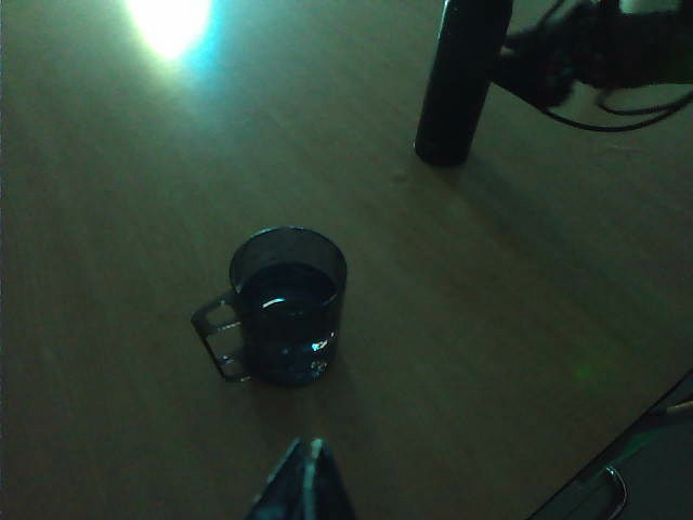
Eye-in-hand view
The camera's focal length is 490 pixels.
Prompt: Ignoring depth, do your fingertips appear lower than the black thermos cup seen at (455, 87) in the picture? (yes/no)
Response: yes

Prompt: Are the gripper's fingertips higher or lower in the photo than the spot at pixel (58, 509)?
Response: higher

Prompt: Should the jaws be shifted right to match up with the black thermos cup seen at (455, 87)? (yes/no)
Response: yes

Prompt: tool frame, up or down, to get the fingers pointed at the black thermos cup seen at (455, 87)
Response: up

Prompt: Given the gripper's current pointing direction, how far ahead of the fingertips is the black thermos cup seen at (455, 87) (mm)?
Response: 362 mm

